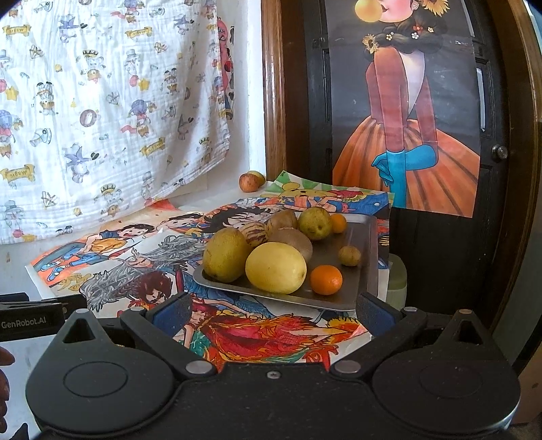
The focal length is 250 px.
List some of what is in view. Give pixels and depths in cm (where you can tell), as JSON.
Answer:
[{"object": "metal tray", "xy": [362, 234], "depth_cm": 39.9}, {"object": "kiwi", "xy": [296, 239]}, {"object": "yellow lemon", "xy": [275, 268], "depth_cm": 23.6}, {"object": "small apple", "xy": [249, 183], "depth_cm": 75.4}, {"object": "green-yellow fruit", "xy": [225, 255], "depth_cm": 26.7}, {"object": "girl", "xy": [407, 135], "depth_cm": 78.7}]

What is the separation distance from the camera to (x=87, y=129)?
0.346 m

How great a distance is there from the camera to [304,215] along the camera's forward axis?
14.94 inches

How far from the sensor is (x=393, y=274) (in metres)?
0.772

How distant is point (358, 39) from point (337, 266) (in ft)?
3.025

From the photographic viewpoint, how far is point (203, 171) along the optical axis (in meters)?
0.648

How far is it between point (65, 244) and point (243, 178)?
1.733ft

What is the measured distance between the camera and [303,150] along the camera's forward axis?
0.929m

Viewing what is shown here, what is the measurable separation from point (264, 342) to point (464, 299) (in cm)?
109.3

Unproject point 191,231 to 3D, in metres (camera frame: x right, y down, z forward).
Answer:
(-0.147, -0.003, 0.441)

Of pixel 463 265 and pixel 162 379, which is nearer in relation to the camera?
pixel 162 379

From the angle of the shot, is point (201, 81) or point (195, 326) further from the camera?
point (201, 81)

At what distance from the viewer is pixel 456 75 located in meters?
0.605

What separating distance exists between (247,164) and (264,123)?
0.516 ft

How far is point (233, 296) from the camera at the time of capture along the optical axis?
261mm

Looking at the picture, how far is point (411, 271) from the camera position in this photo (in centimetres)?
94.3

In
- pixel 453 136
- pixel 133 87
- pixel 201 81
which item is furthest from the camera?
pixel 453 136

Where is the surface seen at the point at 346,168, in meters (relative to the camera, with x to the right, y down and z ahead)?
(0.284, -0.252, 0.940)
